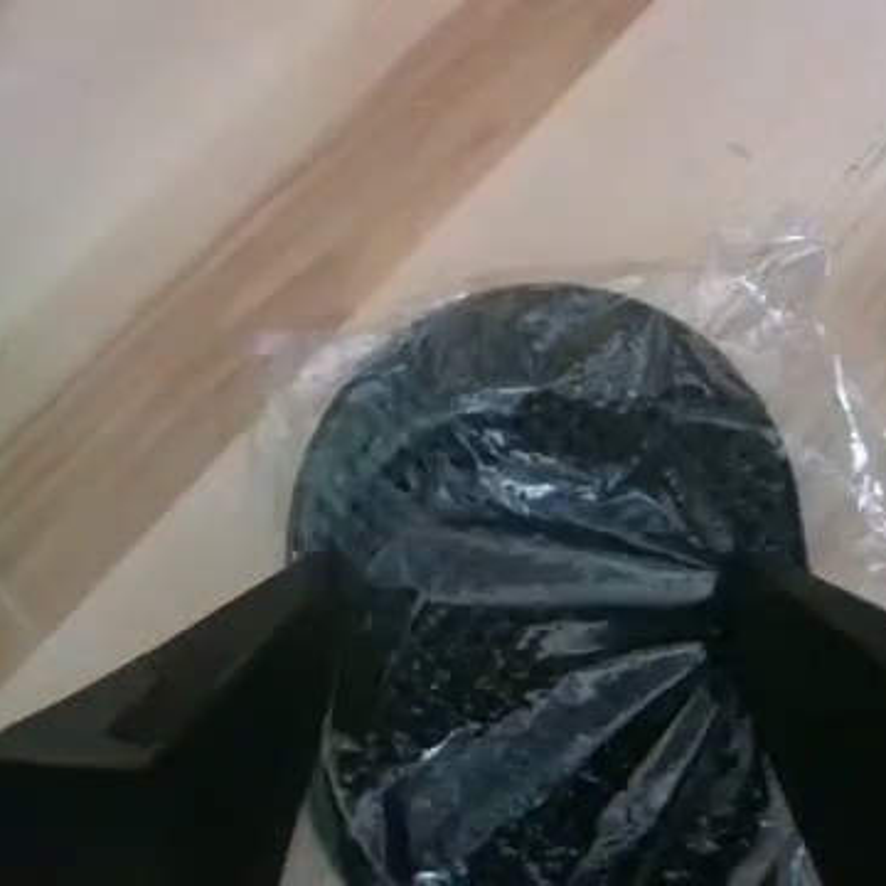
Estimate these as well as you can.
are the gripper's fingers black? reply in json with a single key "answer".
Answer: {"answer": "yes"}
For alignment with the dark round disc @ (x=545, y=503), how should the TCP move across and up or down in its own frame? Reply in plain English.
Answer: Go 0.1 centimetres to the left and 1.5 centimetres up.
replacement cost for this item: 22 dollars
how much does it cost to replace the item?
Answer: 22 dollars
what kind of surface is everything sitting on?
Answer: it's a light wooden surface with a darker brown band running diagonally across it.
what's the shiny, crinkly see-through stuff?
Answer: it looks like clear plastic wrapping around a dark item.
